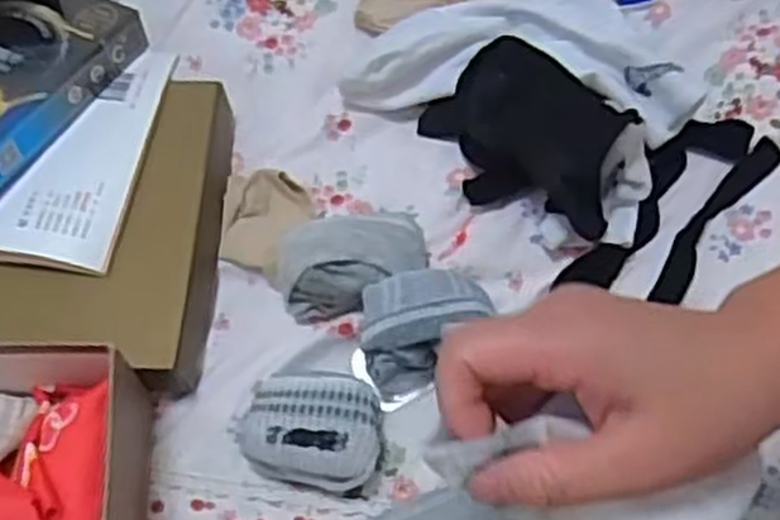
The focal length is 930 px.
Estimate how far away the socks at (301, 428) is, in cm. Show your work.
Endpoints: (235, 435), (382, 435)
Real size ≈ 8.5 cm
Size in pixels = 382 − 235 = 147 px
Distance = focal length × real size / size in pixels = 930 × 8.5 / 147 = 53.8 cm
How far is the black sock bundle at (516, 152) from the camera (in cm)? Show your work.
Endpoints: (426, 104), (606, 230)
Real size ≈ 14.1 cm
Size in pixels = √((606 − 426)² + (230 − 104)²) = 220 px
Distance = focal length × real size / size in pixels = 930 × 14.1 / 220 = 59.6 cm
